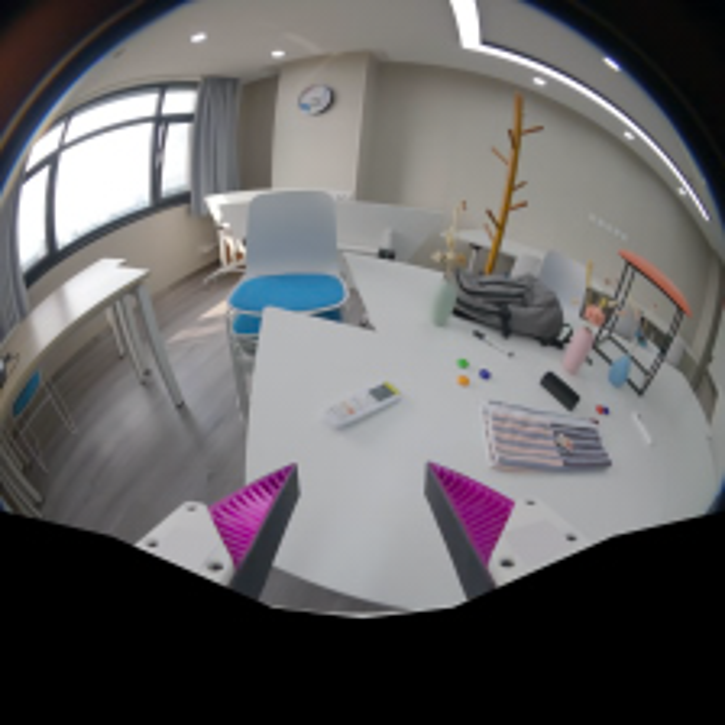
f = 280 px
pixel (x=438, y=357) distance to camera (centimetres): 72.6
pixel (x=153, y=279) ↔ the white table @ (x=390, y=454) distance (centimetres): 292.5
